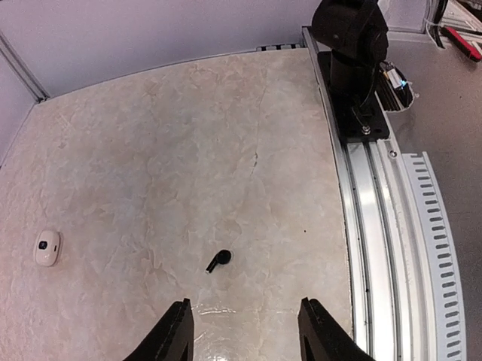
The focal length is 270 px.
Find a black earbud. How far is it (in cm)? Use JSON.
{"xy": [218, 260], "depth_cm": 26.5}
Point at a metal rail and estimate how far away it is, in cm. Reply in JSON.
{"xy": [377, 210], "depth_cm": 26.6}
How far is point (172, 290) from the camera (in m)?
0.262
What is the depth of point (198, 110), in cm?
39.4
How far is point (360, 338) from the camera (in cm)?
20.4
